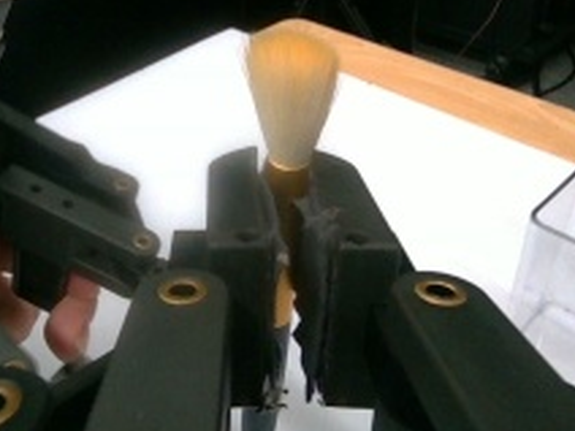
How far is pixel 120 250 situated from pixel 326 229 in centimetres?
9.1

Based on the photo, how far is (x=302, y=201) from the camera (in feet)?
0.307

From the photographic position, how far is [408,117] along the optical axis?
0.504 m

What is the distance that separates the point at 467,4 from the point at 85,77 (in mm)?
1009

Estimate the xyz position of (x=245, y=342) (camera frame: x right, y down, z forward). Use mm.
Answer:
(-6, 17, 82)

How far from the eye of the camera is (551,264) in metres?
0.266

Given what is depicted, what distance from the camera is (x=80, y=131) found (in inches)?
20.20

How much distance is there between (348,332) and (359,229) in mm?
14

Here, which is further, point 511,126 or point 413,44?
point 413,44

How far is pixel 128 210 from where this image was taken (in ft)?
0.569

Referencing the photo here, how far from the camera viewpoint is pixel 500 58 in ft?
5.401

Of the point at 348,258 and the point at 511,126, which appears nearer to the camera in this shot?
the point at 348,258

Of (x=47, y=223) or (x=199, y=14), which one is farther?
(x=199, y=14)

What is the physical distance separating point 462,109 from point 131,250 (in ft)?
1.462

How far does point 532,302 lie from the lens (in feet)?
0.944

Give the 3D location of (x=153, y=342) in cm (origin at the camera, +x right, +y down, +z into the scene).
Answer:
(-1.4, 1.3, 6.2)

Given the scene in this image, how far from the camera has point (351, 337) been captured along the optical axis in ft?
0.267
